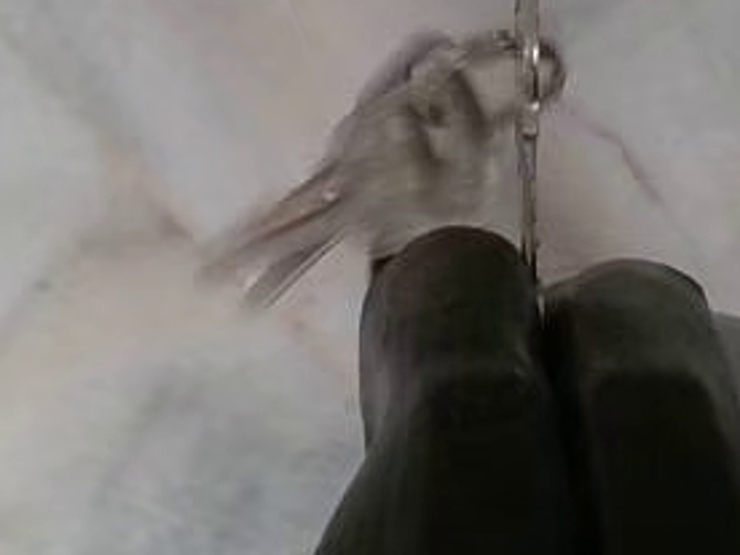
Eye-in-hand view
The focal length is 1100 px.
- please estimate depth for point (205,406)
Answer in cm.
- ~66.3 centimetres
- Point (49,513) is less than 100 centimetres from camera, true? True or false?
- True
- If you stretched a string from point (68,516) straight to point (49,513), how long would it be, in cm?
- ~1.2 centimetres
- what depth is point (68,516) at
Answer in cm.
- ~68.7 centimetres
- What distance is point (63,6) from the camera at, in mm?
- ~642 millimetres
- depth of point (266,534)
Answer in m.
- ~0.668 metres
